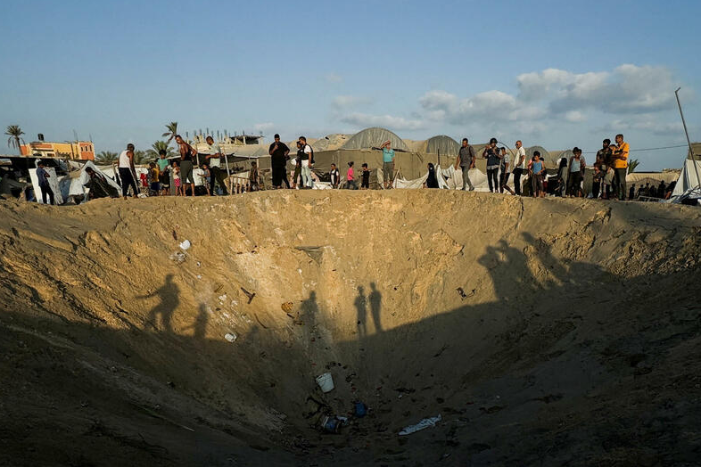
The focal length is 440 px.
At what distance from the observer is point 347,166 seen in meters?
20.5

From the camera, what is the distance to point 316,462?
21.9 ft

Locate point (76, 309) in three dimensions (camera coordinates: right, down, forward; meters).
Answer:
(-4.50, 1.25, 7.07)

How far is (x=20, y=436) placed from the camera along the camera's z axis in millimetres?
3923

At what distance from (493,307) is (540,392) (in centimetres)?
347

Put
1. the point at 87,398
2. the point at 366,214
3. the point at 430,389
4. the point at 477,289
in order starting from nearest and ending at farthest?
the point at 87,398, the point at 430,389, the point at 477,289, the point at 366,214

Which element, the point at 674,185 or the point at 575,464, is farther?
the point at 674,185

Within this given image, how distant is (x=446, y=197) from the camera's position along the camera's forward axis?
42.4 ft

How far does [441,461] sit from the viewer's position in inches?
222

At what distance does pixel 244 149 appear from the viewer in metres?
27.1

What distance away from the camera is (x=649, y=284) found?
7946 millimetres

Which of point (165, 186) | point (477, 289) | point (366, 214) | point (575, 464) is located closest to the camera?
point (575, 464)

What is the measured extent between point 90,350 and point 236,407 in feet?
8.73

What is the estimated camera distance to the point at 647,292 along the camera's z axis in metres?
7.78

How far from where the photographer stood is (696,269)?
7616 mm

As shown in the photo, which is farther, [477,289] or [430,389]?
[477,289]

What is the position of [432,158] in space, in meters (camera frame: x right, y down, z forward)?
(4.14, -3.83, 22.75)

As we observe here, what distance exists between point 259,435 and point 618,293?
6702 millimetres

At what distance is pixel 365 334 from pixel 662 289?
235 inches

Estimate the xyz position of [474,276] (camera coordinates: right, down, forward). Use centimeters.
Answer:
(296, 103, 1084)

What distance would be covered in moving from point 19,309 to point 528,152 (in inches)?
1108

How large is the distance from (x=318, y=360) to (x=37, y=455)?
266 inches
